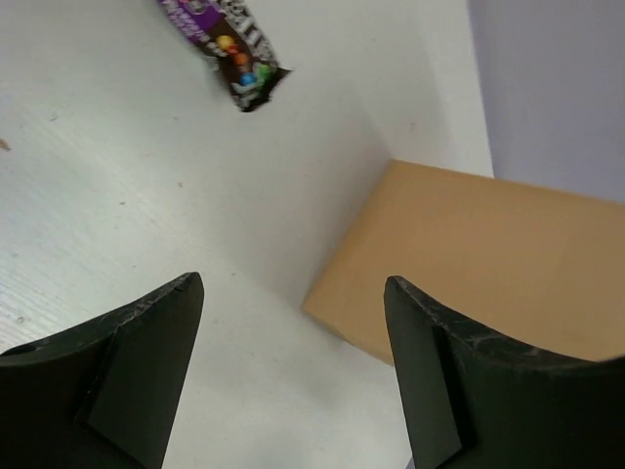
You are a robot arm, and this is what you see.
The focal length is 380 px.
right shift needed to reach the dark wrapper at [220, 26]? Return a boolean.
False
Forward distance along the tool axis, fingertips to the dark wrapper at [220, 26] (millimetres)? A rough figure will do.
184
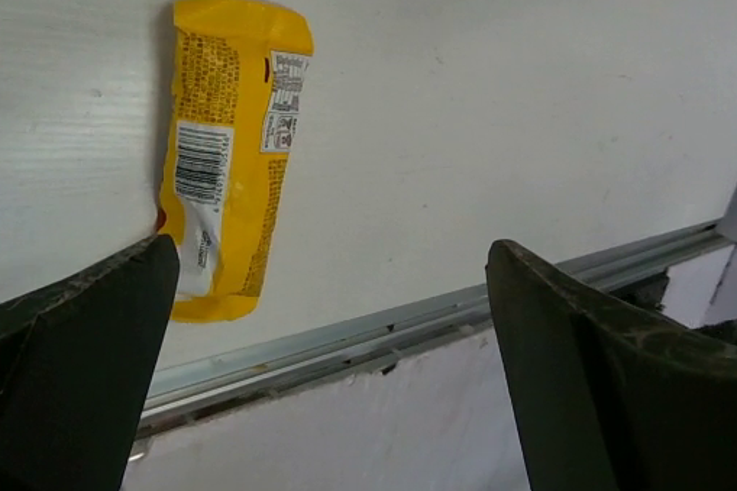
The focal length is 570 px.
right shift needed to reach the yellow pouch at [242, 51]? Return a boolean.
False
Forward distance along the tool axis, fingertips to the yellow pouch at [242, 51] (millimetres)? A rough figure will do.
94
